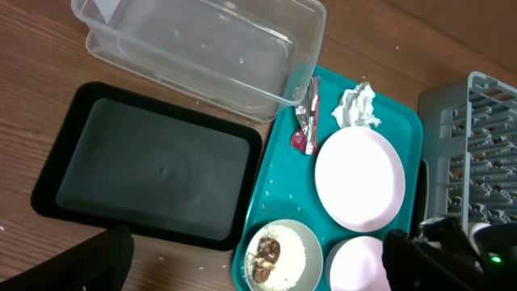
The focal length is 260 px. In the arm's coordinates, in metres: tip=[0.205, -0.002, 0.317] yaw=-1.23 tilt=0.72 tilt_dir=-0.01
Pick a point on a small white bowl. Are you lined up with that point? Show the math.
Small white bowl: at (354, 267)
Where the gripper would land if it went straight down: (196, 209)
Offset right in the image ≈ 0.267 m
Offset up in the image ≈ -0.097 m
Image right, in the arm's axes = (cos(yaw), sin(yaw)) = (cos(-1.23), sin(-1.23)) = (0.334, -0.942)
Image up, in the arm's axes = (-sin(yaw), cos(yaw)) = (0.942, 0.334)
Move = offset right × image right + offset up × image up = 0.267 × (0.334, -0.942) + (-0.097) × (0.942, 0.334) = (-0.002, -0.284) m
New position = tip + move = (0.205, -0.002) + (-0.002, -0.284) = (0.203, -0.286) m
Distance to move = √((-0.002)² + (-0.284)²) = 0.284 m
Lined up (within 0.02 m)? 0.284 ≥ 0.02, so no
